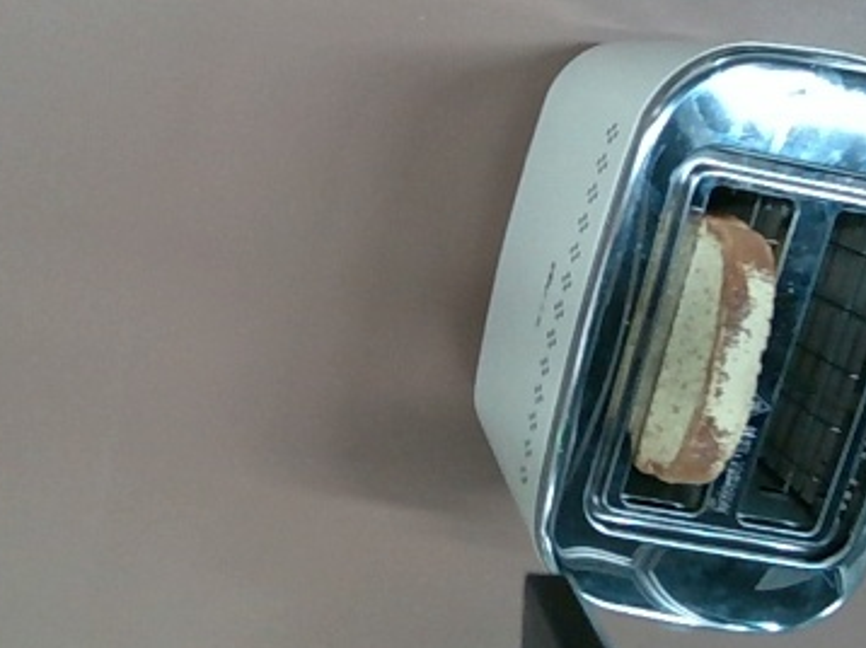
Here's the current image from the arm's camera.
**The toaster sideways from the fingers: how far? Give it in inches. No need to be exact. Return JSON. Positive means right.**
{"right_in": 5}

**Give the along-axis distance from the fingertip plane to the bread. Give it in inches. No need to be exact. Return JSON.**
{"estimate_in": 7}

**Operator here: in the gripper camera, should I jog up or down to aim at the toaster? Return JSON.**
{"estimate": "up"}

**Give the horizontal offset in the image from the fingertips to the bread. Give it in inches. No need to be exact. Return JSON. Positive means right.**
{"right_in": 6}

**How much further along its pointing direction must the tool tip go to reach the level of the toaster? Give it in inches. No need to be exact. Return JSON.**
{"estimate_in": 9}

